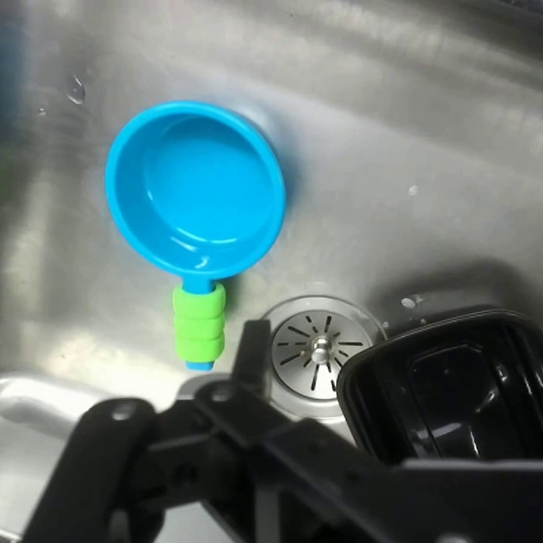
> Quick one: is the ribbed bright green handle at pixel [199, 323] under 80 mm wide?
Yes.
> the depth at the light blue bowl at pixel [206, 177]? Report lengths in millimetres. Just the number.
389
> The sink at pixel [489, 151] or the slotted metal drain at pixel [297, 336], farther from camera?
slotted metal drain
